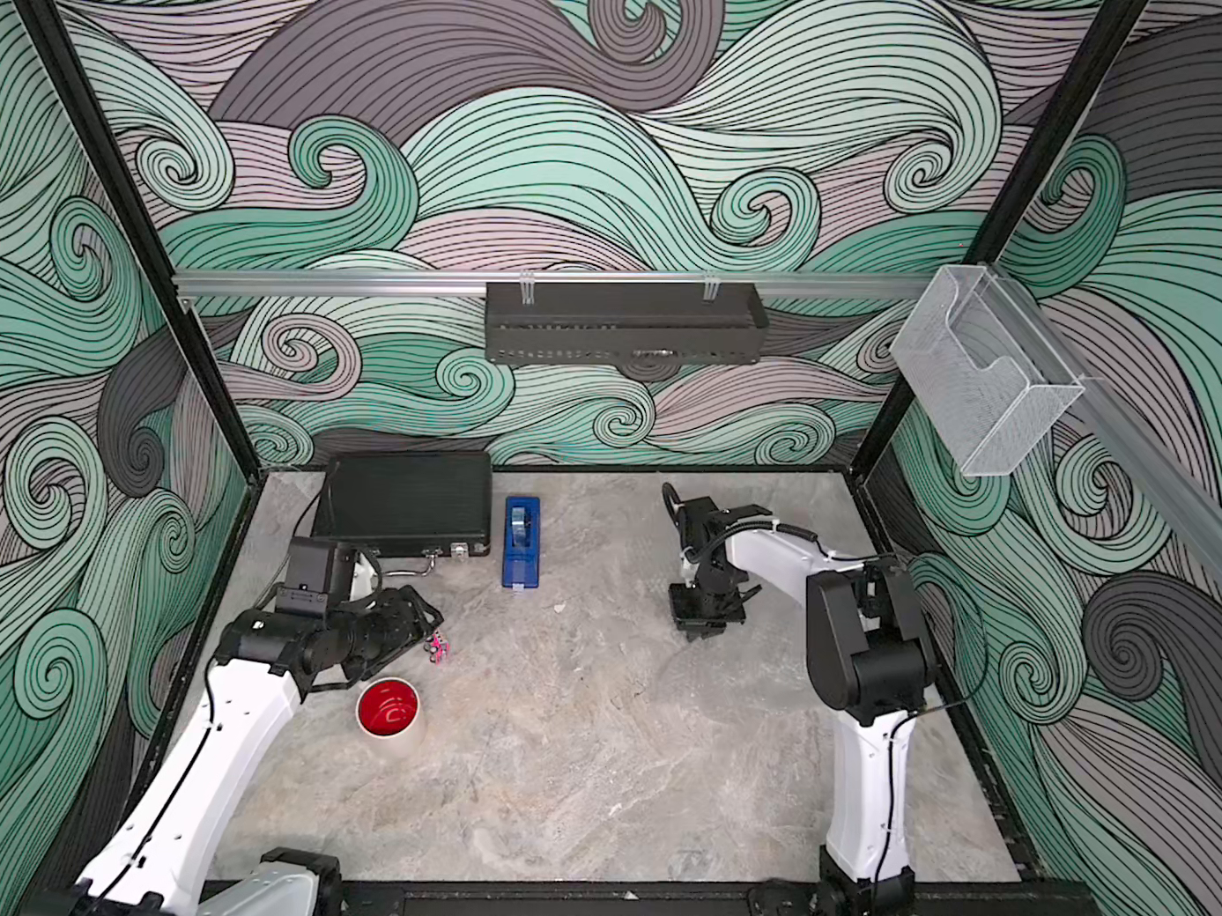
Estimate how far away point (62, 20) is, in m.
0.733
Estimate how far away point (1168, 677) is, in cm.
68.2
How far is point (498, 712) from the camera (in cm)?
92.2
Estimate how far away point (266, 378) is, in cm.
113.1
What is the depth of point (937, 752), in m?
0.888
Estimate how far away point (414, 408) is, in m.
1.185
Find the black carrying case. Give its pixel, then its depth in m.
(361, 509), 1.101 m
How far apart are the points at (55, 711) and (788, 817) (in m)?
0.922
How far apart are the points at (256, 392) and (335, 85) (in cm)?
53.4
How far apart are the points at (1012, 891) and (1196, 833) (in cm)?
20.6
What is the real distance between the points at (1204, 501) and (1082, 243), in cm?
35.8
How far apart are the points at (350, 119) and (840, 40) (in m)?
0.603
